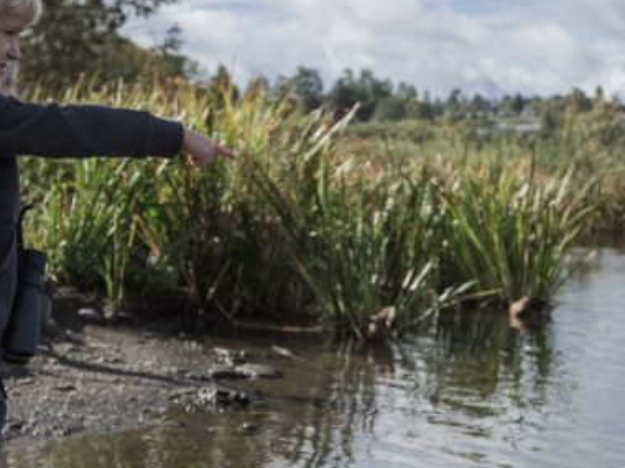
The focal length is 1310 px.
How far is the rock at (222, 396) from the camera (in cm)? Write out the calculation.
Endpoints: (198, 393), (253, 401)
Real size ≈ 29.2 cm
Size in the image = √((253 - 198)² + (401 - 393)²) = 56 px
Distance from the camera = focal length · real size / size in the image = 1310 · 29.2 / 56 = 683.1 cm
